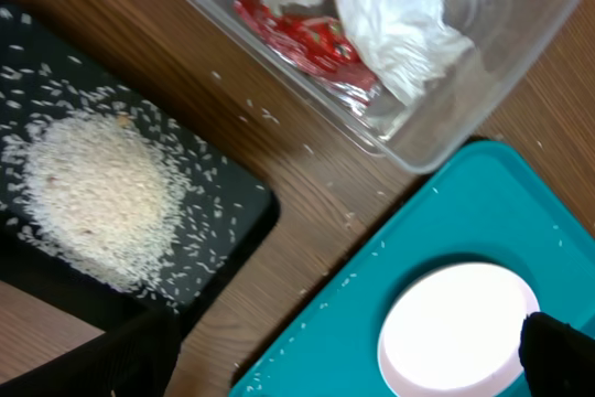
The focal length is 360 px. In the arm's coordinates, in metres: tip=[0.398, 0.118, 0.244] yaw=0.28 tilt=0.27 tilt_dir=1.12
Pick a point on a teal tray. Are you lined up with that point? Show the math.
Teal tray: at (486, 215)
Going straight down, the gripper lands at: (300, 168)
Gap right in the picture ≈ 0.191 m
Gap up in the picture ≈ -0.053 m
Picture right, in the arm's axes = (cos(yaw), sin(yaw)) = (cos(0.28), sin(0.28)) = (0.961, 0.276)
Picture up, in the arm's axes = (-sin(yaw), cos(yaw)) = (-0.276, 0.961)
Move = gap right · picture right + gap up · picture up = 0.191 · (0.961, 0.276) + (-0.053) · (-0.276, 0.961) = (0.198, 0.002) m
Target = tip + move = (0.398, 0.118) + (0.198, 0.002) = (0.596, 0.120) m
Distance to move = √(0.198² + 0.002²) = 0.198 m
Lined up (within 0.02 m)? 0.198 ≥ 0.02, so no
